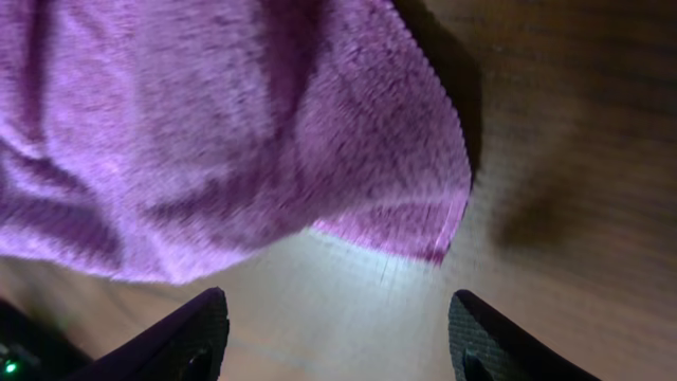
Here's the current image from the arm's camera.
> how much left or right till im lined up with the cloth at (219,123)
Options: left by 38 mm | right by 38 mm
left by 38 mm
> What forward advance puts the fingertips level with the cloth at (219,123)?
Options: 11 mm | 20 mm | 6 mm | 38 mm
38 mm
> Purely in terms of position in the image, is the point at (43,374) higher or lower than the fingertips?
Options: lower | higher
lower
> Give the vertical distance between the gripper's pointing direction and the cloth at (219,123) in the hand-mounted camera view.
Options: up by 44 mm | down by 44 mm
up by 44 mm
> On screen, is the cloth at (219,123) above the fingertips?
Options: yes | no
yes
